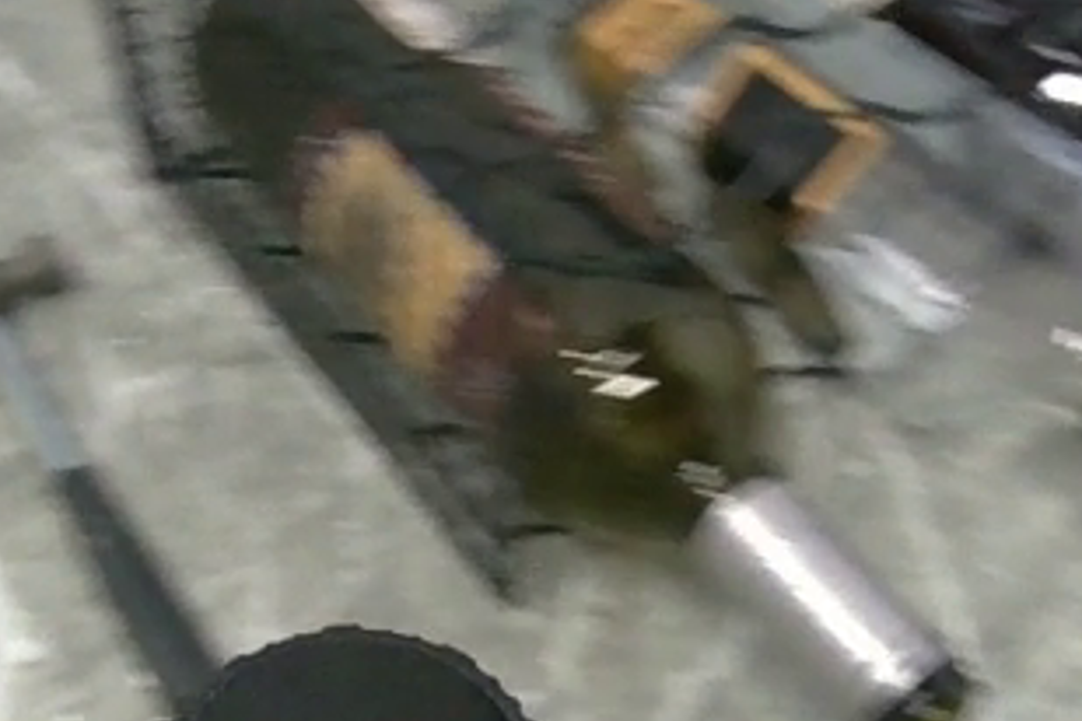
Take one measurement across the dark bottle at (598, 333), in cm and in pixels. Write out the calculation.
Real size ≈ 6.6 cm
Edges: (492, 440), (680, 252)
Apparent size = √((680 - 492)² + (440 - 252)²) = 266 px
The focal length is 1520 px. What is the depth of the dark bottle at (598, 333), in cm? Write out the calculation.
Depth = focal length · real size / apparent size = 1520 · 6.6 / 266 = 37.7 cm
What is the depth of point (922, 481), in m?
0.431
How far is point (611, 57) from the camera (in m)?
0.433
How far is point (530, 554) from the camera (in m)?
0.417
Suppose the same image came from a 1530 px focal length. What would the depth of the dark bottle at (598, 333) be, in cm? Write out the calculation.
Depth = focal length · real size / apparent size = 1530 · 6.6 / 266 = 38.0 cm
